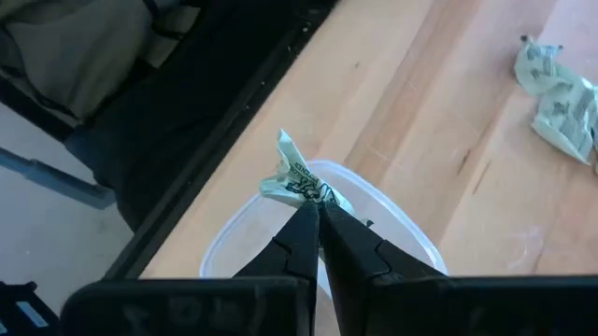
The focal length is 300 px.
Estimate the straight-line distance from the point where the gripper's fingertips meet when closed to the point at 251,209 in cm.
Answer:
8.7

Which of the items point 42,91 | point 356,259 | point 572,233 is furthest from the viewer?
point 42,91

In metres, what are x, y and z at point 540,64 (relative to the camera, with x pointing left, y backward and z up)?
(-0.146, -0.181, 0.061)

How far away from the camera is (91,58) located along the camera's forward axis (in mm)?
433

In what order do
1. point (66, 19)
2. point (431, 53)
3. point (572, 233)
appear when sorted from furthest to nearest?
point (66, 19)
point (431, 53)
point (572, 233)

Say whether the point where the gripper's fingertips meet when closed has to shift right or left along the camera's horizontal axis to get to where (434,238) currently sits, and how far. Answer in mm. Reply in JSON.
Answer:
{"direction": "right", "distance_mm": 66}

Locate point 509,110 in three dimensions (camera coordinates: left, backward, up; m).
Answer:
(-0.132, -0.188, 0.034)

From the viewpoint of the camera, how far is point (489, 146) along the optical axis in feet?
0.598

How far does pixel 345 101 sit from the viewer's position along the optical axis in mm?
208

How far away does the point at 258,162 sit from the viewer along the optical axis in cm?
20.1

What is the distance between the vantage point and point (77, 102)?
46.4 cm

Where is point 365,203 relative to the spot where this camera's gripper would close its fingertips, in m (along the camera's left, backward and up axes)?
(-0.029, -0.066, -0.003)

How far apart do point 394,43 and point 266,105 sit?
0.103m

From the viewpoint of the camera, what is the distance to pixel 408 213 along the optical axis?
0.575ft

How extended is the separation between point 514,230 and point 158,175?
0.404 m

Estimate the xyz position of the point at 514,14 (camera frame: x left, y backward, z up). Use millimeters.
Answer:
(-153, -213, 107)

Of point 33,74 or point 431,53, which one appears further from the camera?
point 33,74

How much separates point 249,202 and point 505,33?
208 millimetres

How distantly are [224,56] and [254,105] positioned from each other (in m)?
0.271

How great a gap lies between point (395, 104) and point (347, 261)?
0.490ft

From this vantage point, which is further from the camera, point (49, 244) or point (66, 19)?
point (49, 244)

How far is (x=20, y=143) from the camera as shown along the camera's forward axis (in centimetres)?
94.1

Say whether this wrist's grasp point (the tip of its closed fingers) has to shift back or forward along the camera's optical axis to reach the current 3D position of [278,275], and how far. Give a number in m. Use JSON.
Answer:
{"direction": "back", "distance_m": 0.050}

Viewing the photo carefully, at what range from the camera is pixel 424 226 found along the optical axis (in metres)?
0.171

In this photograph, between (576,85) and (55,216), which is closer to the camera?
(576,85)

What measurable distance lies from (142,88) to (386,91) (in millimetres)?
389

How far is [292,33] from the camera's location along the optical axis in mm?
237
